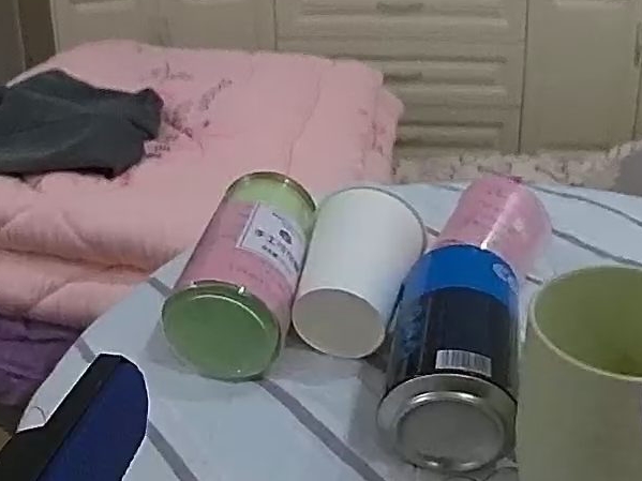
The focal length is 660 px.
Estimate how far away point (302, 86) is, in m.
1.416
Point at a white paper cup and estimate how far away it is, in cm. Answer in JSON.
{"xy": [354, 271], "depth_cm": 35.4}
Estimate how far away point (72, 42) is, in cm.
207.7
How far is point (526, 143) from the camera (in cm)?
217.7
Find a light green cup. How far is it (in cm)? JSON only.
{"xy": [595, 416], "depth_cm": 20.8}
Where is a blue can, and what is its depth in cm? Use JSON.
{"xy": [450, 362], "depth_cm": 27.4}
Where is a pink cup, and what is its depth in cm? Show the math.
Position in the image: (498, 212)
Opposite edges: (455, 206), (538, 252)
Size in pixels = √((538 - 455)² + (252 - 206)²) = 95 px
True size ≈ 6.0 cm
Depth = focal length · true size / size in pixels = 660 · 6.0 / 95 = 41.7 cm
